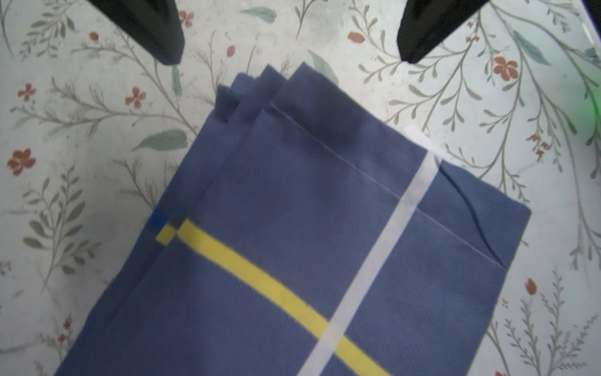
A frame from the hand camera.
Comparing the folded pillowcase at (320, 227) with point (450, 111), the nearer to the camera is the folded pillowcase at (320, 227).
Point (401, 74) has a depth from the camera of 14.8 cm.
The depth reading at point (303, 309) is 10.9 cm.
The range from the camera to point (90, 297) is 12.6 cm.
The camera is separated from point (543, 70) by 14.9 cm.
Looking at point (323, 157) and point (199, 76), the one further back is point (199, 76).
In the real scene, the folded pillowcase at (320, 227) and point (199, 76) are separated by 12.0 cm, point to point.
